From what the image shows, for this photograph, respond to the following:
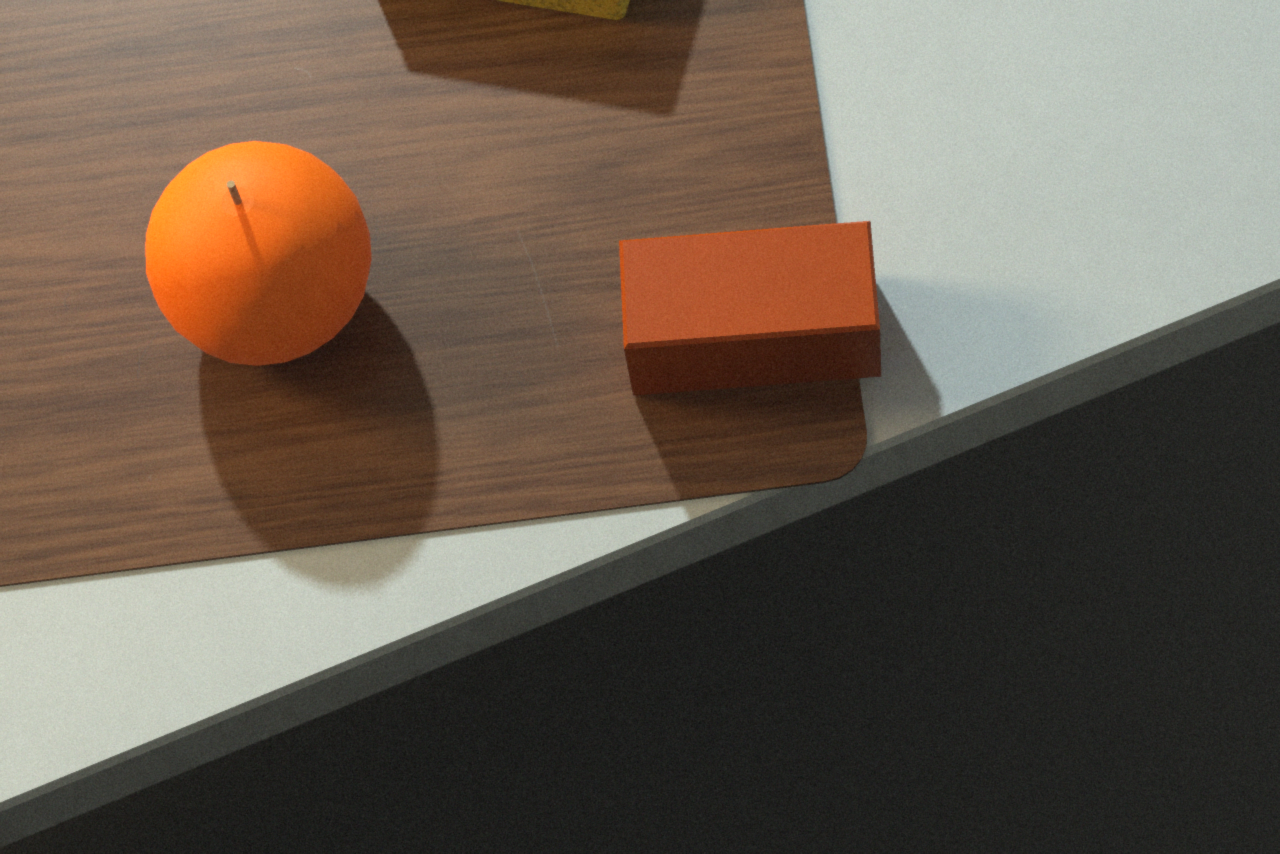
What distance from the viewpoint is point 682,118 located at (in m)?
0.974

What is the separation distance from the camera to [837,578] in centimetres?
176.1

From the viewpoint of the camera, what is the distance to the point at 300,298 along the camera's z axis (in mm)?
903

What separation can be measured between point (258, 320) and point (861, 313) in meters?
0.179

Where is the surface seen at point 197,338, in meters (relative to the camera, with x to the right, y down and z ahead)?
(-0.133, -0.027, 0.915)

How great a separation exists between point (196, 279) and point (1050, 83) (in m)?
0.280

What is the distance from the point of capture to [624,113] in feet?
3.205

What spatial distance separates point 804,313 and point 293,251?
0.152m

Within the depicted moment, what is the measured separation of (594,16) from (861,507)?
819 millimetres

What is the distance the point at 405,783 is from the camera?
172.8 centimetres

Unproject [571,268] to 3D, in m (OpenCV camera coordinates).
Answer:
(-0.022, -0.050, 0.954)

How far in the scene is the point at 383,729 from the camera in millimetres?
1744

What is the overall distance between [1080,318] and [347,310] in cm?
22.4

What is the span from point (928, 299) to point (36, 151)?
29.5 centimetres

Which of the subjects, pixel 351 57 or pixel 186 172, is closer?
pixel 186 172

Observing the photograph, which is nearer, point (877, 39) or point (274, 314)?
point (274, 314)

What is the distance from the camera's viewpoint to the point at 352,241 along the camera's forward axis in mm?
913

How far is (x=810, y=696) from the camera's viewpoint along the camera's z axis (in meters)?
1.730

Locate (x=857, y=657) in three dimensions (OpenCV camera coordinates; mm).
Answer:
(125, 132, 1738)

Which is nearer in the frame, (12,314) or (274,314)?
(274,314)

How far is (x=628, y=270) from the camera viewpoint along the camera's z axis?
0.913 metres
